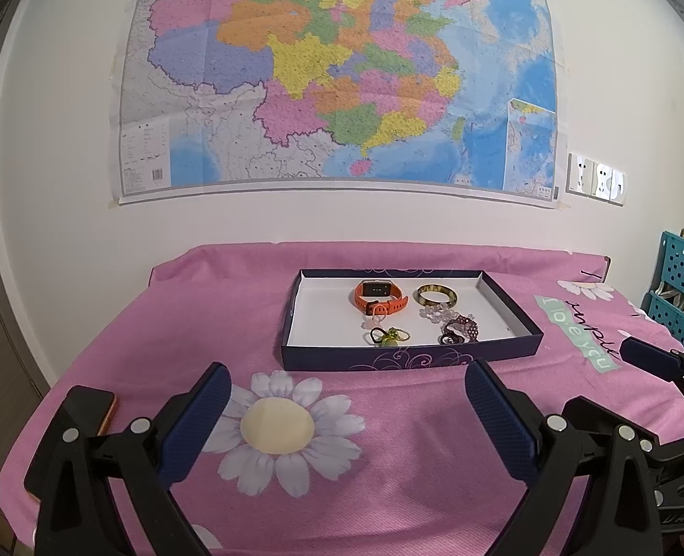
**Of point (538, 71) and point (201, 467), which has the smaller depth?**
Point (201, 467)

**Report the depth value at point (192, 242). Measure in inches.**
20.3 inches

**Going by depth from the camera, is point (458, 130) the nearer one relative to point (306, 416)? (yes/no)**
No

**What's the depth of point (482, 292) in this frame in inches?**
17.1 inches

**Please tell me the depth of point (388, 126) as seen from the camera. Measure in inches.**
17.3 inches

